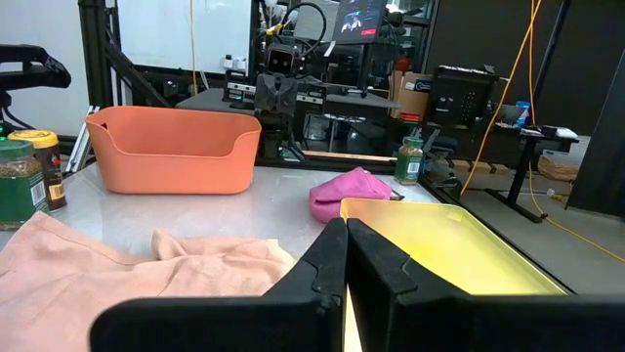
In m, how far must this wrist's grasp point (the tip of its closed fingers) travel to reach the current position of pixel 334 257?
0.04

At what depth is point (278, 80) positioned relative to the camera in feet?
1.78

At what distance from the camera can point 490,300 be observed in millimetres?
35

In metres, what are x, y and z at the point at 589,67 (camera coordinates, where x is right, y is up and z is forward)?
(2.418, 0.982, 2.812)

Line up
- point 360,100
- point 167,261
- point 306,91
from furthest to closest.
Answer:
point 360,100 > point 306,91 > point 167,261

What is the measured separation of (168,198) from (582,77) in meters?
3.63

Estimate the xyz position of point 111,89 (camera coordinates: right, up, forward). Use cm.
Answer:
(-43.5, 18.7, 66.5)

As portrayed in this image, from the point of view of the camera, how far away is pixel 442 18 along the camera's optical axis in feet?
9.40

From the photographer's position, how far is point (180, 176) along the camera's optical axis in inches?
19.90

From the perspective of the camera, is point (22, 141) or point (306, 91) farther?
point (306, 91)

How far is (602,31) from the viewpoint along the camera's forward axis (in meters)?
2.72

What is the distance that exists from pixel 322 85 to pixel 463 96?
2.20m

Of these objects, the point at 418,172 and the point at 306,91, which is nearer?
the point at 306,91

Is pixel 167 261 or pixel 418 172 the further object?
pixel 418 172

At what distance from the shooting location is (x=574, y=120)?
9.662ft

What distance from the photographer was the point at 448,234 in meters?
0.47

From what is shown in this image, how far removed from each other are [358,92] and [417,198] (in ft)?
2.31

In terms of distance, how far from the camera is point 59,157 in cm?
44.2

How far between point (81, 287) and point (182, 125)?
0.43 metres

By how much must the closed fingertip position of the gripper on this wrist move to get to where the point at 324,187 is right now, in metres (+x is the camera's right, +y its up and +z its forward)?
(0.000, 0.003, 0.424)

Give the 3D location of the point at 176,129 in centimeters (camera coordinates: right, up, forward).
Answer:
(-28.6, 9.8, 64.0)

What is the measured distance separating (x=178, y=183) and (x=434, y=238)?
408 mm

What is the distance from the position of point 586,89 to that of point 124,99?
11.926 feet

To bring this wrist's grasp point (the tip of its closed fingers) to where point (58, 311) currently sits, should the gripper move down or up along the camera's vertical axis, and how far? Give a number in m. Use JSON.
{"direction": "down", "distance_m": 0.088}

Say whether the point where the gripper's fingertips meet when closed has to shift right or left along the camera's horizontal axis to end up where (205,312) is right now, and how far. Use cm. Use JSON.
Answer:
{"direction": "left", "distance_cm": 2.3}

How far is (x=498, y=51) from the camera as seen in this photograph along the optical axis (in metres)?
2.85

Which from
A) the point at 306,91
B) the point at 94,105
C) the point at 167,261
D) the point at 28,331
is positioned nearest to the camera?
the point at 28,331
